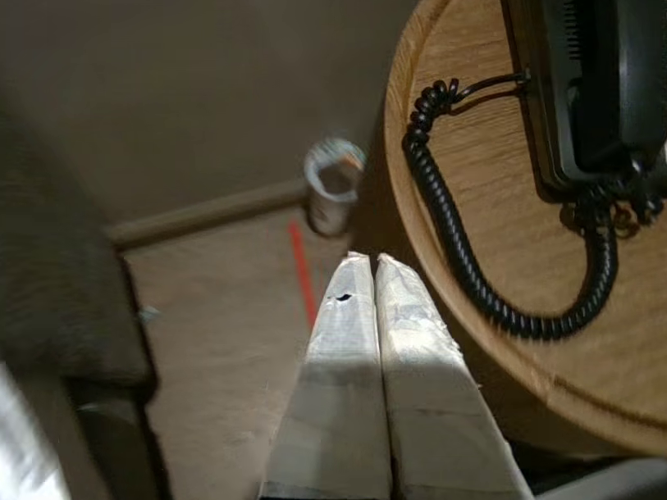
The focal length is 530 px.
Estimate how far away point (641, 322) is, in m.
0.340
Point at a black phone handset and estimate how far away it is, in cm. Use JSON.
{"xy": [603, 92], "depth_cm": 30.5}
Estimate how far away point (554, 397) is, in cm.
31.7
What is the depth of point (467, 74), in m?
0.370
